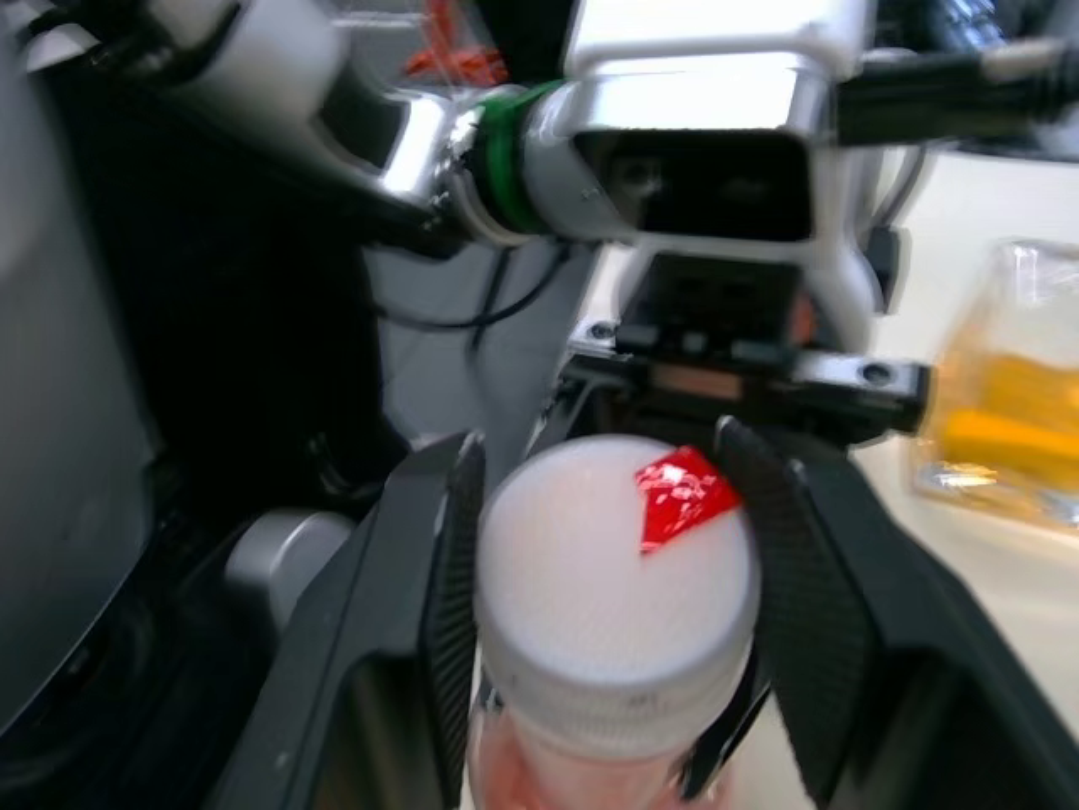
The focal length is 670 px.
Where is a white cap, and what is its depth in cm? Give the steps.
Position in the image: (616, 648)
Edge pixels: (617, 436), (617, 756)
Size in pixels = 756 − 436 = 320 px
True size ≈ 4.0 cm
Distance from the camera = focal length × true size / size in pixels = 670 × 4.0 / 320 = 8.4 cm
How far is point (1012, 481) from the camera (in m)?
0.300
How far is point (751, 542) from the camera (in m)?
0.082
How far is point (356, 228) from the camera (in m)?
0.315
